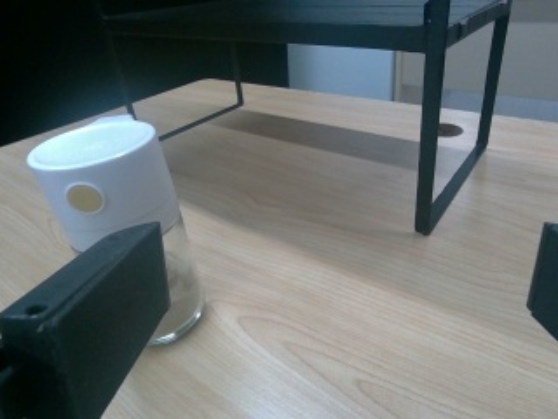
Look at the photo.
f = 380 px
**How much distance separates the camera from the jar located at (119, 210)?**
22.5 centimetres.

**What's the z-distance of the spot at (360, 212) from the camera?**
42.3 centimetres.

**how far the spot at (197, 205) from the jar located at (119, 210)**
26.0 centimetres.

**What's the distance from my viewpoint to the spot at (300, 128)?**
65.8 centimetres.

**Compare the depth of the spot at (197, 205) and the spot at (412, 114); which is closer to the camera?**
The spot at (197, 205).

